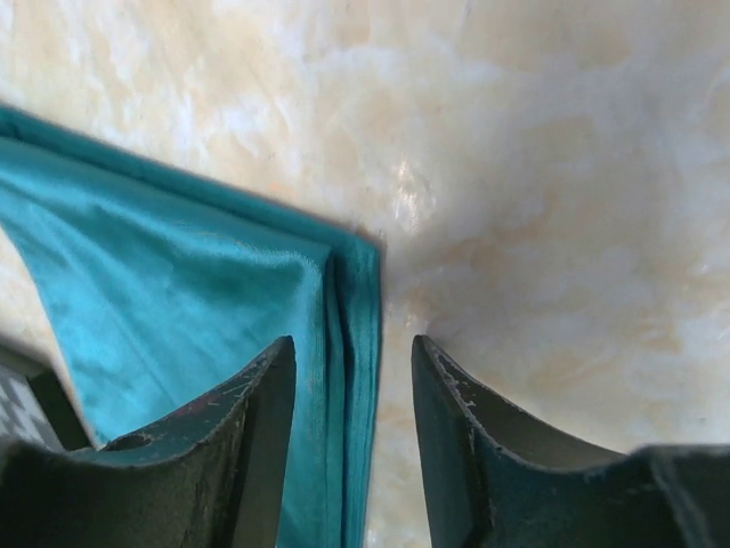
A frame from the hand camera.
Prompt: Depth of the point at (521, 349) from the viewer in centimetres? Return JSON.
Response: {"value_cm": 13.2}

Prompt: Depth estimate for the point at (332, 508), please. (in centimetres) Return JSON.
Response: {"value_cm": 21.1}

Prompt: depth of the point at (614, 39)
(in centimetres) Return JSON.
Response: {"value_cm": 9.2}

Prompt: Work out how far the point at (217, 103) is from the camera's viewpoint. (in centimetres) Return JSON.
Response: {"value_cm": 15.9}

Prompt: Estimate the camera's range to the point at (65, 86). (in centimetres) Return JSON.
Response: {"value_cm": 20.5}

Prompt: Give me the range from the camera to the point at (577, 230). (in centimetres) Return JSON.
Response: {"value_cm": 11.0}

